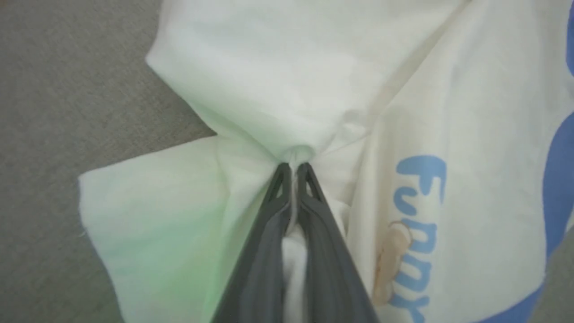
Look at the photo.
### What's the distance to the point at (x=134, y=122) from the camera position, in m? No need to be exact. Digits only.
0.09

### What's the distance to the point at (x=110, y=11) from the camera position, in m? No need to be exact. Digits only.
0.09

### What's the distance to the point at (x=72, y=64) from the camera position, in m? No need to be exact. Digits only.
0.09

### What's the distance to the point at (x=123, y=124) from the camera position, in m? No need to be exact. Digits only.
0.09

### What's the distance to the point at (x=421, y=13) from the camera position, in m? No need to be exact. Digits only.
0.13

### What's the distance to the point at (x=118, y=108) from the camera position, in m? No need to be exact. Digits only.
0.09

